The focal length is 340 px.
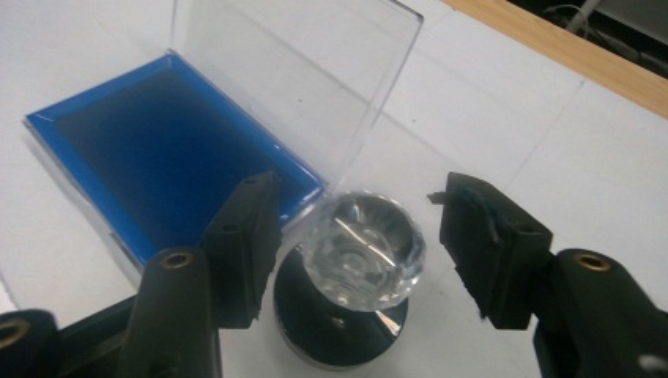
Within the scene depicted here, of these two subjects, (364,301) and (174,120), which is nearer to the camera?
(364,301)

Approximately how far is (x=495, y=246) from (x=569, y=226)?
0.14 m

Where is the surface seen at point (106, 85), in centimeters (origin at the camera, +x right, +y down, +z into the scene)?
(-12.5, -5.8, 18.8)

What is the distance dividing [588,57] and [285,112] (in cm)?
29.3

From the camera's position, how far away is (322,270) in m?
0.09

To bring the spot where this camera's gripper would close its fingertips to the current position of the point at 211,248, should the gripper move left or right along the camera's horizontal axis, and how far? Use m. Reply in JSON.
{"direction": "left", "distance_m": 0.035}

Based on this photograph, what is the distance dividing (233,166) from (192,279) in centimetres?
10.8

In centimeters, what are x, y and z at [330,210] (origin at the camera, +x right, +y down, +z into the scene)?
(-0.1, 0.6, 10.0)

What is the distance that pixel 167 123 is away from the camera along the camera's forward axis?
17.9cm

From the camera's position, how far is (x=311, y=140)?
0.660ft

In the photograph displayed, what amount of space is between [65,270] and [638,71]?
451 mm

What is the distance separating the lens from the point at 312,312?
124mm

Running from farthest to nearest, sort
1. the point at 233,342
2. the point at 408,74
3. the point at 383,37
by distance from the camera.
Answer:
the point at 383,37 > the point at 408,74 > the point at 233,342

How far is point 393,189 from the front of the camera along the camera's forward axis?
0.19m

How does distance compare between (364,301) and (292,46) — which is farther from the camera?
(292,46)

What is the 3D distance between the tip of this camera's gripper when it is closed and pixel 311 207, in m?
0.05

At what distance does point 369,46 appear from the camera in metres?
0.26

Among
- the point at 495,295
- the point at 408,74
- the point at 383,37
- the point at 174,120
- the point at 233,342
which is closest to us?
the point at 495,295

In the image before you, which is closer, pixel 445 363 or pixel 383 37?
pixel 445 363

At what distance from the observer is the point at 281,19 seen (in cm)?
26.5

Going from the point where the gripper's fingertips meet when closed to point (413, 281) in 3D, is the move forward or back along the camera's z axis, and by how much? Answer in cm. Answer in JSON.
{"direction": "back", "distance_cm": 2.1}

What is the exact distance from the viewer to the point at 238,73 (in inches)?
8.91

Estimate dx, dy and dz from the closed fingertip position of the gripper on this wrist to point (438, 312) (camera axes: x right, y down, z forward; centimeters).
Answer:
(3.9, 4.7, 4.2)

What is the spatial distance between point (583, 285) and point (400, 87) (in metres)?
0.20

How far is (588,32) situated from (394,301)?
173.4 centimetres

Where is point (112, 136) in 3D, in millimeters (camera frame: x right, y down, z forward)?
(-111, -27, 172)

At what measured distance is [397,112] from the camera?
222 millimetres
